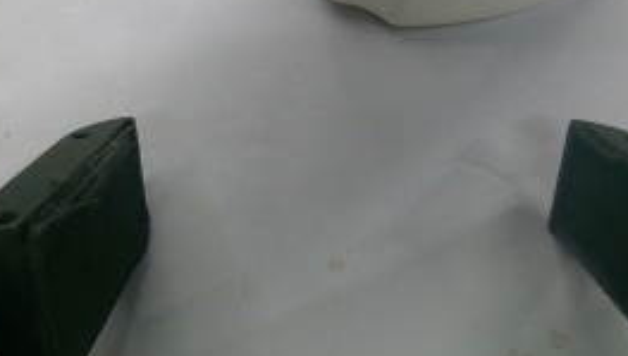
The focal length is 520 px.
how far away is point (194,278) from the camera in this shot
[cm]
10.0 cm
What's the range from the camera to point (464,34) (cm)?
12.3 cm
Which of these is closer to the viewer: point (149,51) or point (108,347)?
point (108,347)
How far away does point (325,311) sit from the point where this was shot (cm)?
9.8 cm
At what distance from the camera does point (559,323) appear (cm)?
9.8 cm
